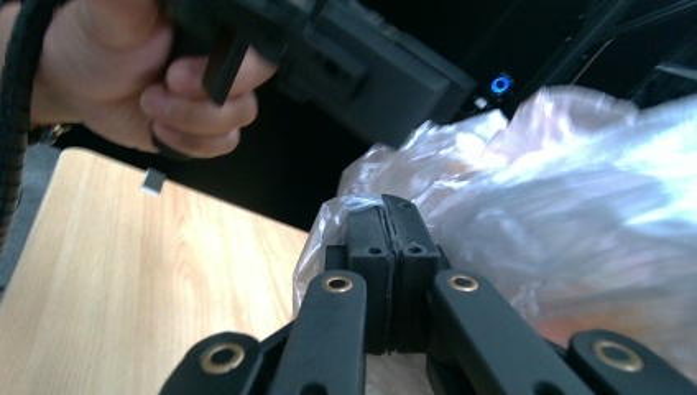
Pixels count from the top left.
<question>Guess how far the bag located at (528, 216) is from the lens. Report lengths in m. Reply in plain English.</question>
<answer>I'd say 0.098 m.</answer>
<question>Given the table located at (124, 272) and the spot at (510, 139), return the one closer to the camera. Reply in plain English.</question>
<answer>Pretty sure it's the spot at (510, 139).</answer>
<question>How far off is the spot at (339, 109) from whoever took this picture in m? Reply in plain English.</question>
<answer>I'd say 0.110 m.</answer>
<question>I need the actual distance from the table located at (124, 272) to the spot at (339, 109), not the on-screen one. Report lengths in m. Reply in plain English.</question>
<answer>Straight line: 0.293 m.</answer>
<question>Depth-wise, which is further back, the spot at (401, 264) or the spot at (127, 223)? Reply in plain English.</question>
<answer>The more distant is the spot at (127, 223).</answer>
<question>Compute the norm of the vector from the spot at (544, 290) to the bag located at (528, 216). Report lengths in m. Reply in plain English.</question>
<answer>Around 0.020 m.</answer>
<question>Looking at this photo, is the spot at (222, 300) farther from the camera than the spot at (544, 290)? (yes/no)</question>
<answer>yes</answer>
